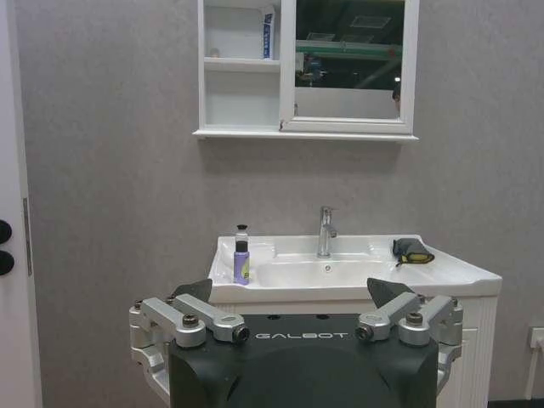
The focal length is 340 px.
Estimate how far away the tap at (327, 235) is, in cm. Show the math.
Real size ≈ 19.3 cm
Edges: (326, 257), (330, 207)
Apparent size = √((330 - 326)² + (257 - 207)²) = 50 px
Depth = focal length · real size / apparent size = 340 · 19.3 / 50 = 131.2 cm
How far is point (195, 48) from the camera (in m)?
1.19
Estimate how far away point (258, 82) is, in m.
1.22
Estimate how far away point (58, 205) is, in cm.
123.5
